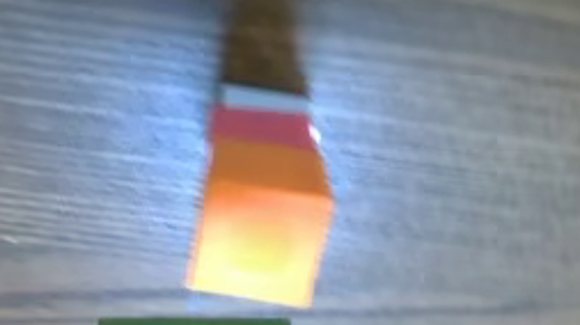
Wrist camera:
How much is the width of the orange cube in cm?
Around 2.7 cm.

